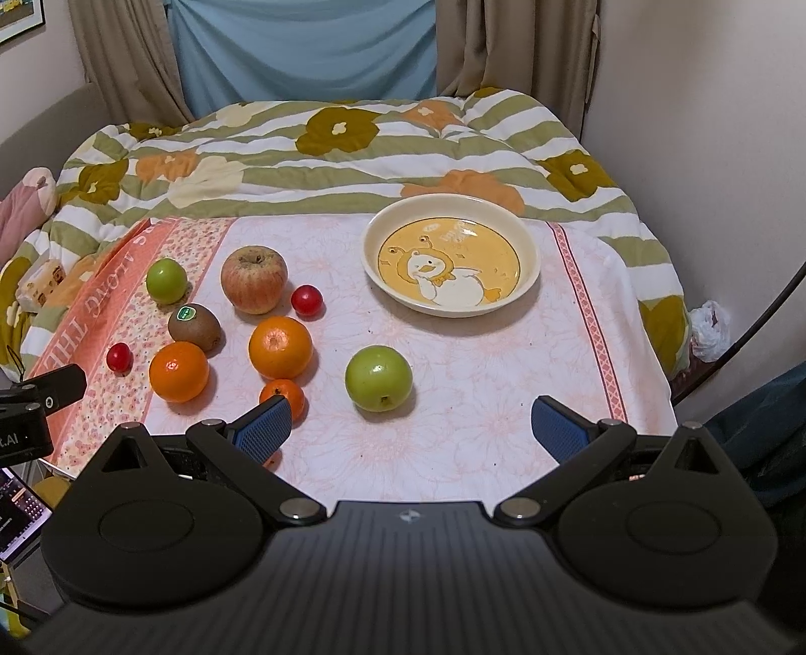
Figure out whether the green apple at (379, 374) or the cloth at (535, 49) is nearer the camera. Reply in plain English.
The cloth at (535, 49) and the green apple at (379, 374) differ in depth, and the closer of them is the green apple.
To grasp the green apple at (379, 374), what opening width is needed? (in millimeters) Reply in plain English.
A grasp on the green apple at (379, 374) requires a jaw opening of about 53 mm.
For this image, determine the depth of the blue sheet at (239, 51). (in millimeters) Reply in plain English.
In camera coordinates, the blue sheet at (239, 51) has a depth of 1215 mm.
